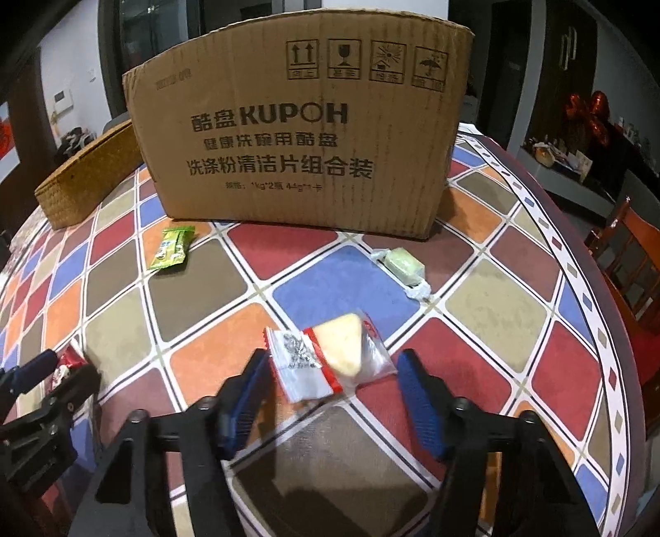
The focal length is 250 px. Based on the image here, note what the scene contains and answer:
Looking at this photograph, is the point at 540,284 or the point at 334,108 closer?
the point at 334,108

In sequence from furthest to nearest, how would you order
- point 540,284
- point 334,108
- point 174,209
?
1. point 174,209
2. point 540,284
3. point 334,108

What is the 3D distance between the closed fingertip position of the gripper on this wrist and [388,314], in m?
0.038

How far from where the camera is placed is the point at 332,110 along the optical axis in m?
0.113

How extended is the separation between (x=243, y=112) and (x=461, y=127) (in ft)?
1.718

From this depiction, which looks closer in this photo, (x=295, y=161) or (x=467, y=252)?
(x=295, y=161)

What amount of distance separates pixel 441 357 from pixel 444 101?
0.135m

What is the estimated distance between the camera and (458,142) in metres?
0.349

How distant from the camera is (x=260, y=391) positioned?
98 mm

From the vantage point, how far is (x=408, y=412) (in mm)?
106

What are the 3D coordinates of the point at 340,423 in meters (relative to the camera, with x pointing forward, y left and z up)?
(0.104, -0.003, -0.063)

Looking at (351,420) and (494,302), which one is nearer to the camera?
(351,420)

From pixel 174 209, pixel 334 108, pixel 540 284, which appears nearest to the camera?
pixel 334 108

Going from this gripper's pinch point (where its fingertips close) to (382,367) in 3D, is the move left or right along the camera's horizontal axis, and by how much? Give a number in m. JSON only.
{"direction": "right", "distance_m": 0.021}

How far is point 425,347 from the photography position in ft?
0.419

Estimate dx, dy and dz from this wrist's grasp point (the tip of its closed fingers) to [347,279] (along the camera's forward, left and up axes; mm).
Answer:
(28, -7, 39)

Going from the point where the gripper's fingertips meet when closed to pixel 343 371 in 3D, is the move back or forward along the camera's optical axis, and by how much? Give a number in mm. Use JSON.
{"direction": "back", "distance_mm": 22}

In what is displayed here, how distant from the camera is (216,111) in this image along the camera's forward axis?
0.117 metres

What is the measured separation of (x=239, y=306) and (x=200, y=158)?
0.108m

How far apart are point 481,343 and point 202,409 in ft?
0.464

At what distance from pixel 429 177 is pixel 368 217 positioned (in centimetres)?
5.1

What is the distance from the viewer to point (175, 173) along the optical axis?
0.513 feet

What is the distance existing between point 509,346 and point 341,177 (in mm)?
147

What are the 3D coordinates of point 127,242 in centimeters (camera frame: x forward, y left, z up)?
(18.9, 20.5, 4.2)

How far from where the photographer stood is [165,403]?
0.104 meters

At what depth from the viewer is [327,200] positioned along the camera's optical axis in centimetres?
16.4

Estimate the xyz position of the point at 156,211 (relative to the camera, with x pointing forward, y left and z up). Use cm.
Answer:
(21.8, 19.2, 7.9)
